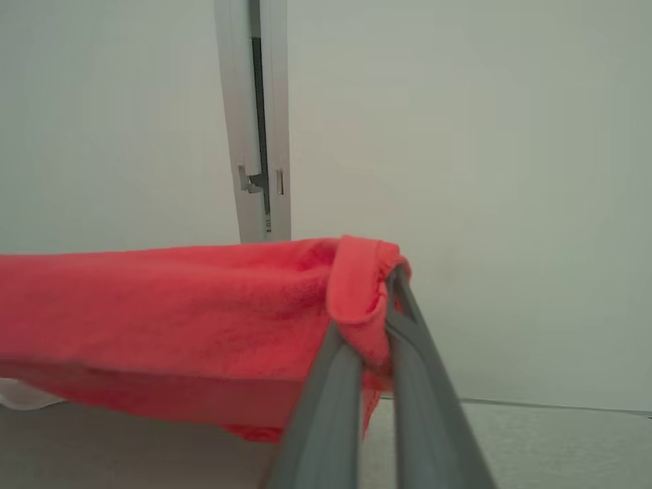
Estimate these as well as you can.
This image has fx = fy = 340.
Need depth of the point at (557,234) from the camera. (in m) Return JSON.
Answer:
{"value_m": 0.466}
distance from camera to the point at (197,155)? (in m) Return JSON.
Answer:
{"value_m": 0.487}
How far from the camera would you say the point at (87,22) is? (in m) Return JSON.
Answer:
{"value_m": 0.431}
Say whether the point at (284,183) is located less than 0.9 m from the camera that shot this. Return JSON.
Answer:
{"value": true}
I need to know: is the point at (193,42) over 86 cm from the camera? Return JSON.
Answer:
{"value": false}
